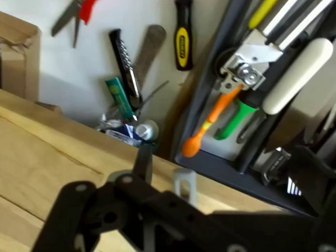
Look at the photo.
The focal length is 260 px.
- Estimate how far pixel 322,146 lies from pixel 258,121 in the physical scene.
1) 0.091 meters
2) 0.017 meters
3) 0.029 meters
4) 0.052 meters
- 1
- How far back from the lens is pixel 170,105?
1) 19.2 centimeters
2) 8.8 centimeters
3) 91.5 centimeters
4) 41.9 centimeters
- 4
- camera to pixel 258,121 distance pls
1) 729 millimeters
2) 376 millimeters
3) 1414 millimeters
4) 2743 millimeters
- 2
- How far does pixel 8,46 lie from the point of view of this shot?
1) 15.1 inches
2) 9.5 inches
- 1
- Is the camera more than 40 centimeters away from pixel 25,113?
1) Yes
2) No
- 2
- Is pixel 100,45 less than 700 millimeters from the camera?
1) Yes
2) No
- 1
